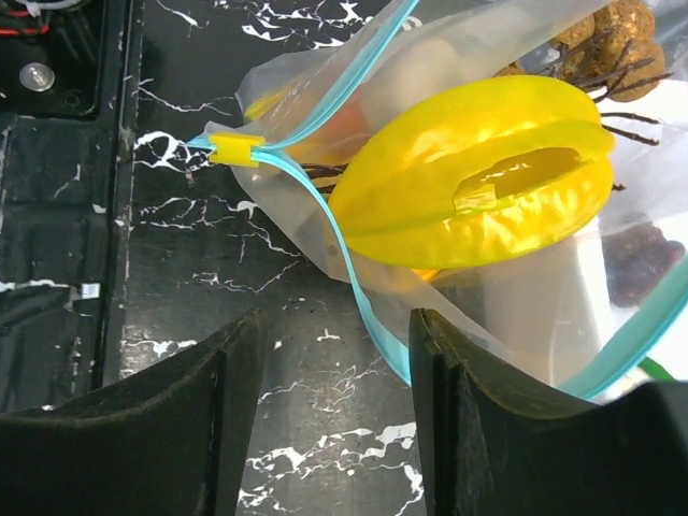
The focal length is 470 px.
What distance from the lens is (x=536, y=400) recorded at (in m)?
0.07

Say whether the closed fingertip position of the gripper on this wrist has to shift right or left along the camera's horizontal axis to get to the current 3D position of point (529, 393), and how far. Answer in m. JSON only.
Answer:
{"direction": "right", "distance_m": 0.032}

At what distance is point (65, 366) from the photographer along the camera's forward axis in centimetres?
29.0

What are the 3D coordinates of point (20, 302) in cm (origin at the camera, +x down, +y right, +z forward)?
(2.7, -19.7, 29.0)

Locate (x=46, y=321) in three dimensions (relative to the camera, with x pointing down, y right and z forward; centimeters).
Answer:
(3.9, -18.3, 29.2)

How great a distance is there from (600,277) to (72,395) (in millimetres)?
304

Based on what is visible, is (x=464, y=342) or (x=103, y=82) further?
(x=103, y=82)

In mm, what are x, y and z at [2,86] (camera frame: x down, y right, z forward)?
(-111, -222, 310)

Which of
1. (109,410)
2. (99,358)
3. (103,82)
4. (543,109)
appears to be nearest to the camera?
(109,410)

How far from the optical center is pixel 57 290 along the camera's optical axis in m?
0.30

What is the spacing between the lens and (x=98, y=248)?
1.007 ft

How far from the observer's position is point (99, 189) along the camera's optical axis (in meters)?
0.31

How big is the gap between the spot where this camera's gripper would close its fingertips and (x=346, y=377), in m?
0.18

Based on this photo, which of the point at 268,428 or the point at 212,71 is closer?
the point at 268,428

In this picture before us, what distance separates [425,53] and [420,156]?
5.9 cm

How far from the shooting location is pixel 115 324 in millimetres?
300

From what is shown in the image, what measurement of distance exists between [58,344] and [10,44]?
201 millimetres

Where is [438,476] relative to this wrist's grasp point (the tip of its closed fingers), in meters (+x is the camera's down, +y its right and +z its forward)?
(0.029, 0.023, -0.049)

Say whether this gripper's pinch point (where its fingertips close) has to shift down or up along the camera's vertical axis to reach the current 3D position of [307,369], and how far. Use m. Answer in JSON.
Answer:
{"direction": "down", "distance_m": 0.057}

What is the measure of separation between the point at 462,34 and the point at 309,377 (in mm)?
227

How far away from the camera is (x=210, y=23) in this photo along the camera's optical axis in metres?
0.35

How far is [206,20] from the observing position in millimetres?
351

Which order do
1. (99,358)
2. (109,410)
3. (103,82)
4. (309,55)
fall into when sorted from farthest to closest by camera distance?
(309,55), (103,82), (99,358), (109,410)

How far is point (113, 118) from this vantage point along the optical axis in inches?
12.72

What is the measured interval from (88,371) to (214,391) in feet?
0.80

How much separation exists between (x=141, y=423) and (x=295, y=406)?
0.26m

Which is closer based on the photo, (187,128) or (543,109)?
(543,109)
